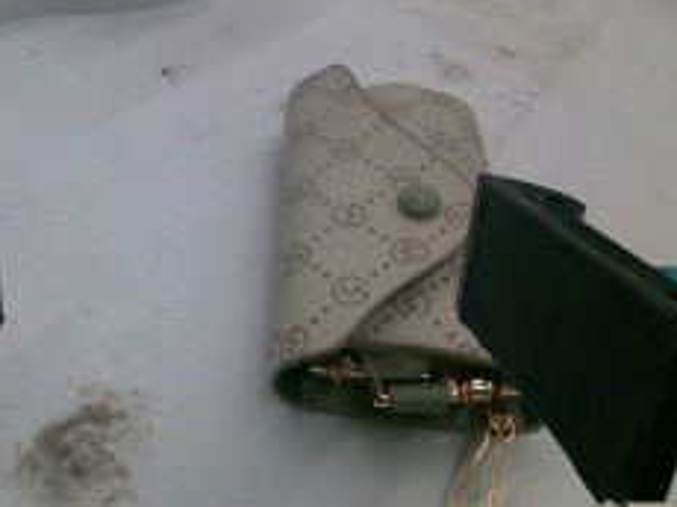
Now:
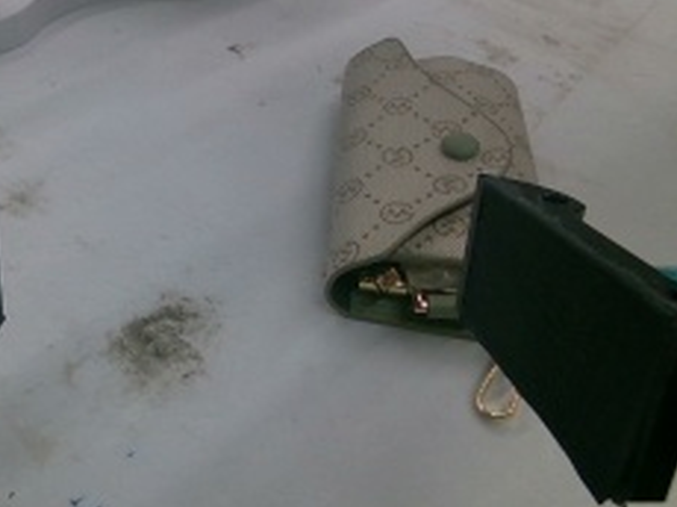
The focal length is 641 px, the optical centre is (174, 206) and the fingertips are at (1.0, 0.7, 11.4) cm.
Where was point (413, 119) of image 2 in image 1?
[365, 166]
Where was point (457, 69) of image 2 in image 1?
[411, 98]
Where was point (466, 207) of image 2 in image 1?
[431, 278]
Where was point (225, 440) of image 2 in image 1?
out of view
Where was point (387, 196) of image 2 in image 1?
[338, 267]
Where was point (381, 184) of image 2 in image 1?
[331, 251]
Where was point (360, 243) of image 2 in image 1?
[309, 330]
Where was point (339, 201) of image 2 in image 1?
[285, 271]
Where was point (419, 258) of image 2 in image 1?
[377, 344]
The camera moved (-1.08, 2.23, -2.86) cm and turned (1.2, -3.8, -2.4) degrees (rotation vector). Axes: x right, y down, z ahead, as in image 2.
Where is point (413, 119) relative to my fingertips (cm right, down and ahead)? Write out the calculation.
In image 1: (365, 166)
Lens distortion: small
Without the rotation = (365, 166) rotated by (-1.2, 3.8, 2.4) degrees = (413, 188)
Parallax in y = 188 - 119 = 69 px
Pixels from centre = 188 - 206 = -18 px
Depth = (focal length * move down - pixels from centre * move ahead) / parallax = (641 * 2.23 - (-18) * (-2.86)) / 69 = (1429.43 - 51.48) / 69 = 1377.95 / 69 = 20.0 cm
Right of the camera = (x - centre x) * depth / focal length = (413 - 174) * 20.0 / 641 = 7.5 cm
Down from the camera = (y - centre y) * depth / focal length = (119 - 206) * 20.0 / 641 = -2.7 cm
Offset = (right, down, depth) - fingertips = (7.5, -2.7, 20.0) - (1.0, 0.7, 11.4) = (6.5, -3.4, 8.6) cm
Between the fingers? no
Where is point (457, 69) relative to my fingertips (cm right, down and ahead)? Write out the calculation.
In image 1: (411, 98)
Lens distortion: small
Without the rotation = (411, 98) rotated by (-1.2, 3.8, 2.4) degrees = (464, 120)
Parallax in y = 120 - 69 = 51 px
Pixels from centre = 120 - 206 = -86 px
Depth = (focal length * move down - pixels from centre * move ahead) / parallax = (641 * 2.23 - (-86) * (-2.86)) / 51 = (1429.43 - 245.96) / 51 = 1183.47 / 51 = 23.2 cm
Right of the camera = (x - centre x) * depth / focal length = (457 - 174) * 23.2 / 641 = 10.2 cm
Down from the camera = (y - centre y) * depth / focal length = (69 - 206) * 23.2 / 641 = -5.0 cm
Offset = (right, down, depth) - fingertips = (10.2, -5.0, 23.2) - (1.0, 0.7, 11.4) = (9.2, -5.7, 11.8) cm
Between the fingers? no
